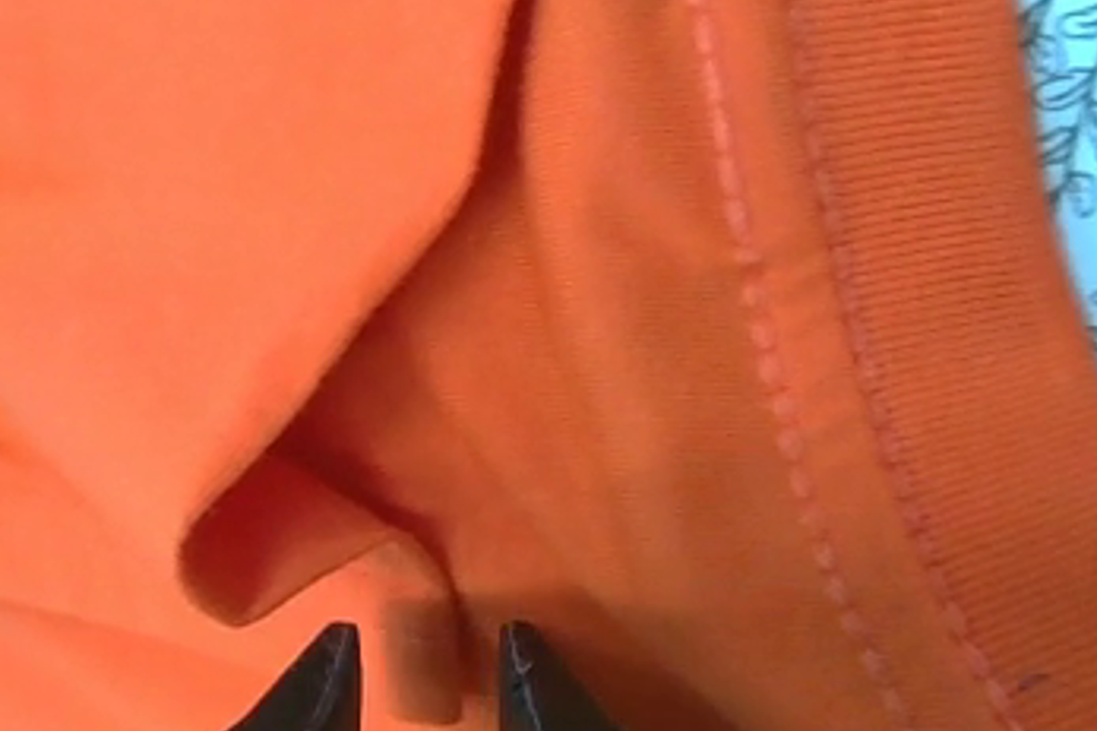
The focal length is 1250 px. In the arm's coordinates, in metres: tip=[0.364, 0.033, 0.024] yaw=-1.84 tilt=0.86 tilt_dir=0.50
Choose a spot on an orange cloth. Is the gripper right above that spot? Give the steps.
Orange cloth: at (207, 169)
Going straight down, the gripper lands at: (460, 634)
Gap right in the image ≈ -0.037 m
Gap up in the image ≈ 0.055 m
Image right, in the arm's axes = (cos(yaw), sin(yaw)) = (cos(-1.84), sin(-1.84)) = (-0.266, -0.964)
Image up, in the arm's axes = (-sin(yaw), cos(yaw)) = (0.964, -0.266)
Move = gap right × image right + gap up × image up = -0.037 × (-0.266, -0.964) + 0.055 × (0.964, -0.266) = (0.063, 0.021) m
New position = tip + move = (0.364, 0.033) + (0.063, 0.021) = (0.427, 0.054) m
Length of the move = √(0.063² + 0.021²) = 0.066 m
Lined up (within 0.02 m)? 0.066 ≥ 0.02, so no
